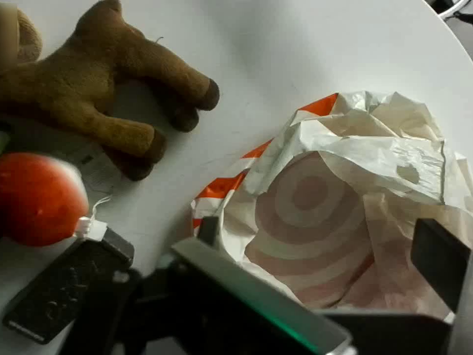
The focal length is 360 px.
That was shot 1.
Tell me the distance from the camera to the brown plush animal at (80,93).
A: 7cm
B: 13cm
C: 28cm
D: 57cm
C
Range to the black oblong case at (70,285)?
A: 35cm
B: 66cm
A
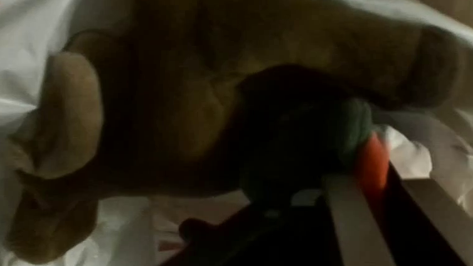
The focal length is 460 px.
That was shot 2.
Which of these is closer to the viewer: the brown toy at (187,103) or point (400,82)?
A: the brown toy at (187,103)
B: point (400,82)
B
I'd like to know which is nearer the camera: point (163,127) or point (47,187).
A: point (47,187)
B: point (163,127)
B
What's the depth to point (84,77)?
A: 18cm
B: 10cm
A
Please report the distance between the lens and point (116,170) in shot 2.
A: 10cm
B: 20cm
B
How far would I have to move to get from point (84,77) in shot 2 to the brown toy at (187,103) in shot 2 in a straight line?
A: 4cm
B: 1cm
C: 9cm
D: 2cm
A
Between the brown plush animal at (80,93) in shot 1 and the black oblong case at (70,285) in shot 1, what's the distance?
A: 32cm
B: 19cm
B
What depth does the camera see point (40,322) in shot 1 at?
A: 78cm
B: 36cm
B
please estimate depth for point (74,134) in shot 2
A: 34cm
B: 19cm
B
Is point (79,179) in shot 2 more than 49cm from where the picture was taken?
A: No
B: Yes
A
